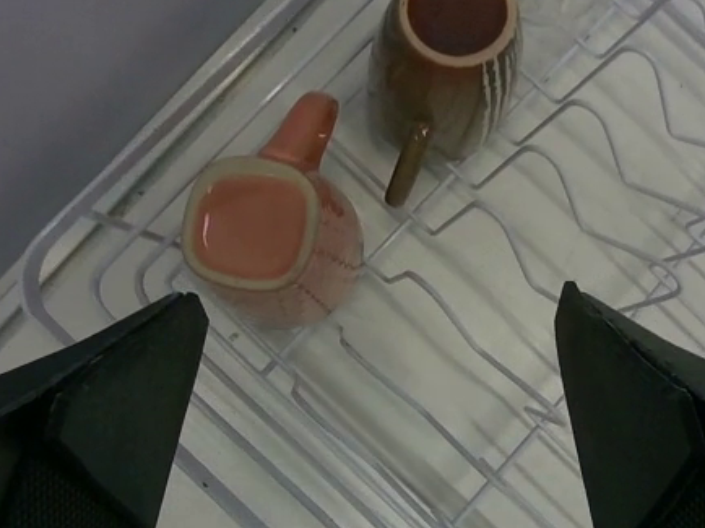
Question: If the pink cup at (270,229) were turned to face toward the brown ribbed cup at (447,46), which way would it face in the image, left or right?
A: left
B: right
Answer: B

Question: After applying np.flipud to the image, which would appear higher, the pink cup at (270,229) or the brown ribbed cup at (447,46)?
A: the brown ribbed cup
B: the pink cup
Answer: B

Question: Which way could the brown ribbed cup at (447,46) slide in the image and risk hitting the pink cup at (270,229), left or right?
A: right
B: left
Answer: B

